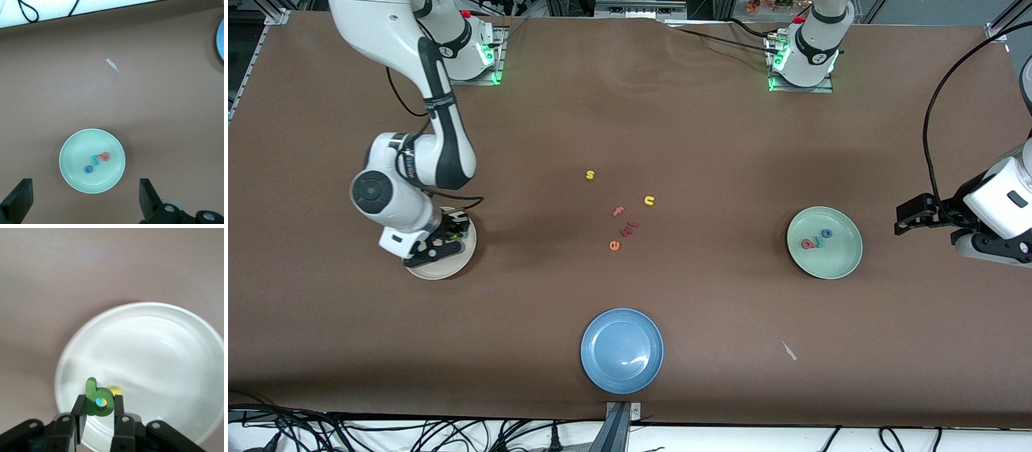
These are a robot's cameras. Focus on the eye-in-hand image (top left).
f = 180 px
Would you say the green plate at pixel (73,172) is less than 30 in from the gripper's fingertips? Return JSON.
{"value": true}
